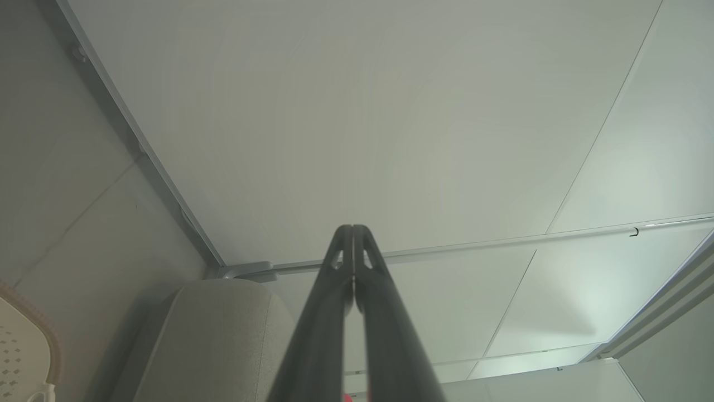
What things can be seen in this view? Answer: There are pale flat panels with metal rails, a rounded grey object, part of a perforated light-coloured item, and the gripper's fingers.
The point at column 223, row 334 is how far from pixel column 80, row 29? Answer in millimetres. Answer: 613
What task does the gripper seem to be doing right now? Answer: Unclear; the gripper is closed and holds nothing visible.
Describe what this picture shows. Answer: A closed gripper points into a space with large pale panels joined by metal rails, with a rounded grey object and a perforated item at the lower left.
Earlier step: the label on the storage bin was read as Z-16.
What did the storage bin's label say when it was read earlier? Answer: Z-16
